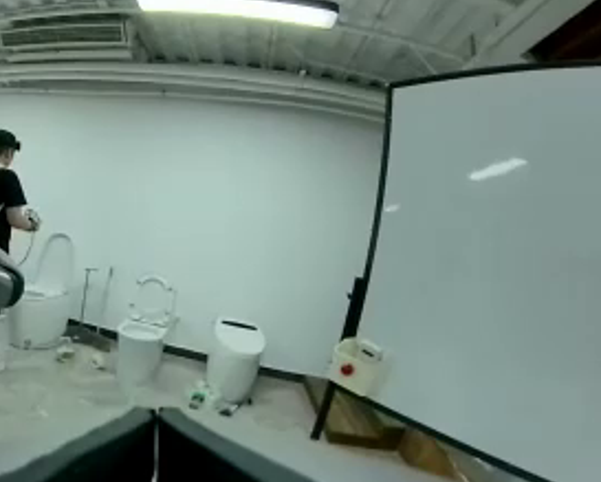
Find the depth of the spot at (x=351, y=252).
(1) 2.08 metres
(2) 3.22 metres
(2)
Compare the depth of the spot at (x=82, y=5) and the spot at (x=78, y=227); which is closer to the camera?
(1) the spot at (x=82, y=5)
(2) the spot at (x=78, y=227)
(1)
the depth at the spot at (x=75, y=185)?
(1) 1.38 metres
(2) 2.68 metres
(2)
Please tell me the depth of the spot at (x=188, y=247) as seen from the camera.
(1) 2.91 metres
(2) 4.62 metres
(1)
